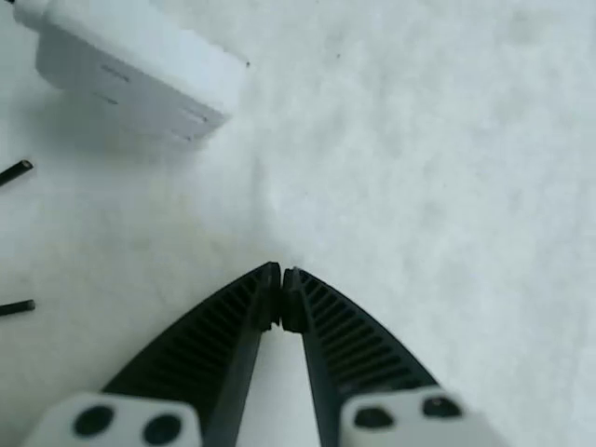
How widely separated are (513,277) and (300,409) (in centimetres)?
8.3

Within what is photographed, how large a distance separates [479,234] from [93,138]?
0.442 feet

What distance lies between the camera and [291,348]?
13.8cm

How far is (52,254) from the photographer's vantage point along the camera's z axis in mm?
140

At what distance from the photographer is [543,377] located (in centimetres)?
13.9

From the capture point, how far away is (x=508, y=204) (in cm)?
14.5

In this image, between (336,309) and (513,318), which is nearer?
(336,309)

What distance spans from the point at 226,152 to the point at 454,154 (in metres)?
0.079

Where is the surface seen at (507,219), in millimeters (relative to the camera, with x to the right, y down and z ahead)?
(73, 1, 144)

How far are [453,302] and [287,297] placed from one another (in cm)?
5.9

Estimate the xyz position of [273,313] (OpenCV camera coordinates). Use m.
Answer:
(-0.006, 0.028, 0.123)

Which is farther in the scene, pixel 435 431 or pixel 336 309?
pixel 336 309

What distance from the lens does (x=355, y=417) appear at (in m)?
0.073

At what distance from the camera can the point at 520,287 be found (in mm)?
142

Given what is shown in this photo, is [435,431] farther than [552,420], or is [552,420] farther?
[552,420]

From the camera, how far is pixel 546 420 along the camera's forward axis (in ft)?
0.449

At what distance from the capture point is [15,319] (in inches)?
5.38
